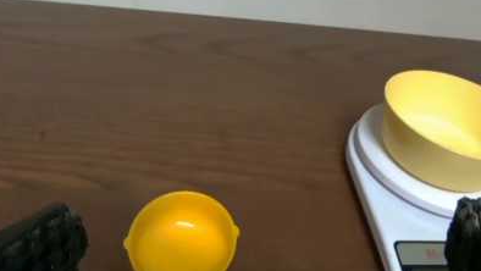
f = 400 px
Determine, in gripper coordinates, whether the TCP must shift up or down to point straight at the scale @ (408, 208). Move the gripper down.
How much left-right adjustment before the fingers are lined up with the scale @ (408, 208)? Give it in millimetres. From here, 105 millimetres right.
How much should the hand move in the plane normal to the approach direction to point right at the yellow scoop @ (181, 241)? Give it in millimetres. It's 57 millimetres left and 131 millimetres down.
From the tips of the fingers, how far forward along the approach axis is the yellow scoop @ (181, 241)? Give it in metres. About 0.118 metres, forward only.
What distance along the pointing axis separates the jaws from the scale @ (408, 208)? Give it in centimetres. About 15.7 centimetres, forward only.
